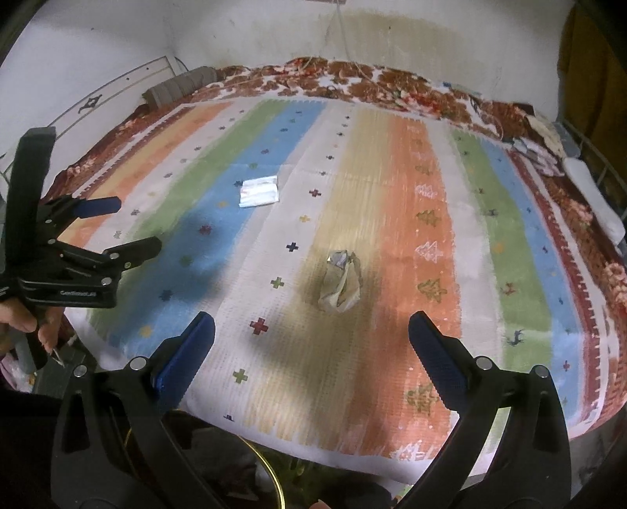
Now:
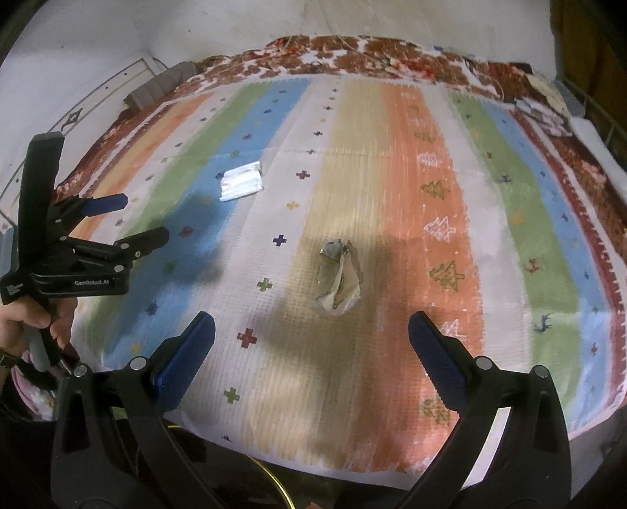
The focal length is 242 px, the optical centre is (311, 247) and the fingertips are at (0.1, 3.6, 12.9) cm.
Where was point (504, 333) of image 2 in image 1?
[479, 342]
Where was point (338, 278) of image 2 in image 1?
[343, 282]
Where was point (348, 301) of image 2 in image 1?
[349, 301]
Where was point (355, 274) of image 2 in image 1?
[357, 279]
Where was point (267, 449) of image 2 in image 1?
[267, 429]
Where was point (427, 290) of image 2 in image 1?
[414, 300]
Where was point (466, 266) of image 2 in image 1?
[449, 284]
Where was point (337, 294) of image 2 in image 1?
[340, 295]
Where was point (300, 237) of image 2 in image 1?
[310, 247]
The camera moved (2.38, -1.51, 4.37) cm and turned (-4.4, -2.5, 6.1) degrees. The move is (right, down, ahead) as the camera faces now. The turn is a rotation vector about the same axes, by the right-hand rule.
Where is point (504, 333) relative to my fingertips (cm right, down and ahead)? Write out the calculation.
In image 1: (479, 342)
Lens distortion: too large to triangulate
Depth by eye ≈ 18.2 cm
Right of the camera ≈ 20.4 cm
Down from the camera ≈ 9.1 cm
From the fingertips = (right, down, depth) − fingertips = (20.4, 9.1, 18.2) − (0.1, 3.6, 12.9) = (20.3, 5.5, 5.3) cm
Between the fingers? no
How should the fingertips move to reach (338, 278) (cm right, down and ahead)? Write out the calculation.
In image 1: (343, 282)
Lens distortion: small
Without the rotation = (343, 282) rotated by (4.4, 2.5, -6.1) degrees = (356, 259)
Disparity in y = 259 − 278 = -19 px
Pixels from centre = 259 − 247 = 12 px
Depth = (focal length × move down − pixels from centre × move ahead) / disparity = (242 × (-1.51) − 12 × 4.37) / (-19) = (-365.42 − 52.44) / (-19) = -417.86 / (-19) = 22.0 cm
Right of the camera = (x − centre x) × depth / focal length = (338 − 311) × 22.0 / 242 = 2.5 cm
Down from the camera = (y − centre y) × depth / focal length = (278 − 247) × 22.0 / 242 = 2.8 cm
From the fingertips = (right, down, depth) − fingertips = (2.5, 2.8, 22.0) − (0.1, 3.6, 12.9) = (2.4, -0.8, 9.1) cm
Between the fingers? no
